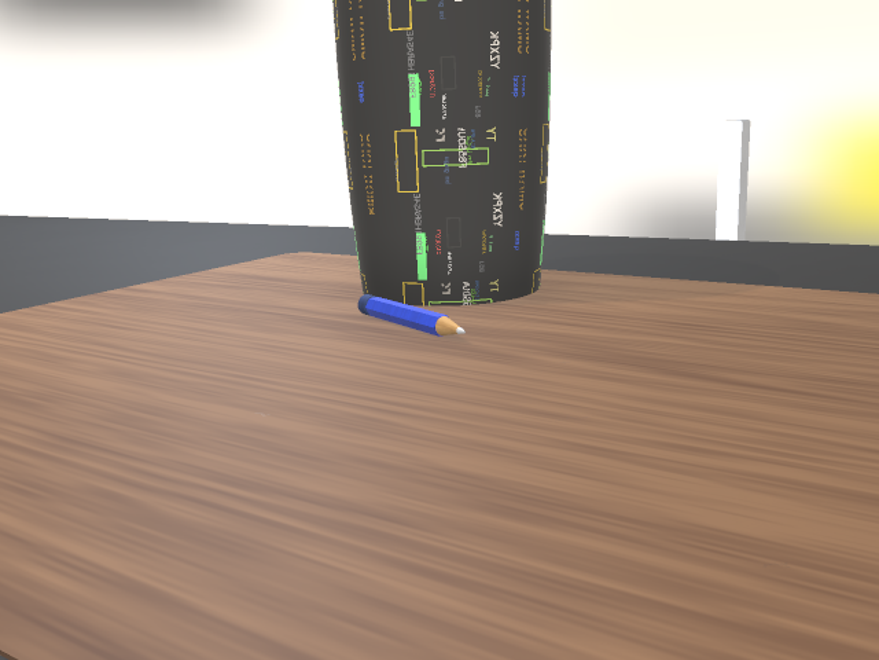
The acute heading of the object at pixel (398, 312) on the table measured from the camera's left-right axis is 54 degrees.
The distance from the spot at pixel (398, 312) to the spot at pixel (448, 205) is 0.070 m.
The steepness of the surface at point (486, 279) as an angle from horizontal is 85 degrees.
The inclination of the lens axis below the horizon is 14 degrees.
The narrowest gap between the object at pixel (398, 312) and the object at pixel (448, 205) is 0.022 m.
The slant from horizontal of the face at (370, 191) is 87 degrees.
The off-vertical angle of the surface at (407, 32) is 1 degree.
